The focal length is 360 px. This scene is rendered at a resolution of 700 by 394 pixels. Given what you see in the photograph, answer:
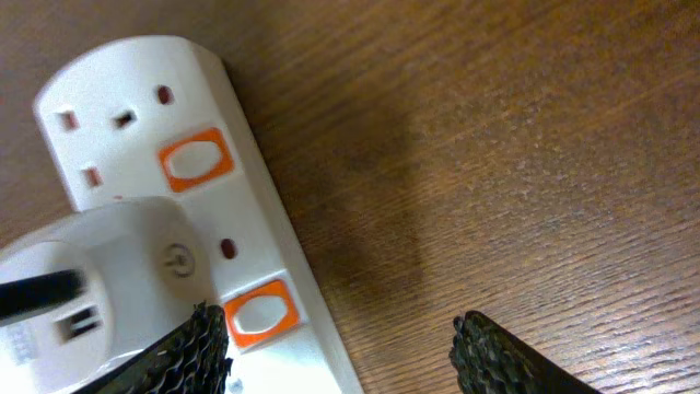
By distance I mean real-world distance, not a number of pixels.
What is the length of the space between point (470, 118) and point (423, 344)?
0.265 ft

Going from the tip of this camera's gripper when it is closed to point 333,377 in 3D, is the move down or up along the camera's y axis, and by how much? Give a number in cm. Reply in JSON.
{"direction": "down", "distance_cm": 2.4}

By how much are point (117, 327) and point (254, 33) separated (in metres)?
0.111

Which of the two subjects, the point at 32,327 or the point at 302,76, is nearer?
the point at 32,327

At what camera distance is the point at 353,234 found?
130 mm

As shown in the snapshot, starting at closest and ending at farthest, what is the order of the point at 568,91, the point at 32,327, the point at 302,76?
the point at 32,327 → the point at 568,91 → the point at 302,76

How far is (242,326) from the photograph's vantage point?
112 millimetres

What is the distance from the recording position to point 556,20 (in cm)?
11.3

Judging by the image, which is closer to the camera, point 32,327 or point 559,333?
point 32,327

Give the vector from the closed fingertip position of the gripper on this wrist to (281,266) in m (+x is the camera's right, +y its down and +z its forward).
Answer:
(-0.021, -0.012, 0.021)

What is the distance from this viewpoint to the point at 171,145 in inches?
4.71

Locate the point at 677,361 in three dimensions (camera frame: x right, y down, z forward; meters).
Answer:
(0.101, 0.051, 0.108)

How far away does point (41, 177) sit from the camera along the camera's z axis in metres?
0.171

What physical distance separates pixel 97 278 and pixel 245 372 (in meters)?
0.055

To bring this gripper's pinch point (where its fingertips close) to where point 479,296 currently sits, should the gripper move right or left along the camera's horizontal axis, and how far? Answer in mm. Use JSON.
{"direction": "right", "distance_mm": 46}

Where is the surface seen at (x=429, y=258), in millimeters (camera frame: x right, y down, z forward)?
(29, 22, 125)

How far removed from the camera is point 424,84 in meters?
0.124

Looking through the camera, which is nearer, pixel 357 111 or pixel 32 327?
pixel 32 327

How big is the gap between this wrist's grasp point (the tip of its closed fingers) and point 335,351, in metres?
0.033

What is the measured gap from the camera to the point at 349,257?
0.131 metres

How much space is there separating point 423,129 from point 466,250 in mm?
44

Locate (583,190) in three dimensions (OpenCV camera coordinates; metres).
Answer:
(0.075, -0.001, 0.112)

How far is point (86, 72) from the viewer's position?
126 mm

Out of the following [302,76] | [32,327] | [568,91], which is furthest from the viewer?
[302,76]

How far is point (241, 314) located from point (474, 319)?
0.070 meters

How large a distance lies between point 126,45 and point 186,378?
0.112 meters

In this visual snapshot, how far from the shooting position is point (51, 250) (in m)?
0.087
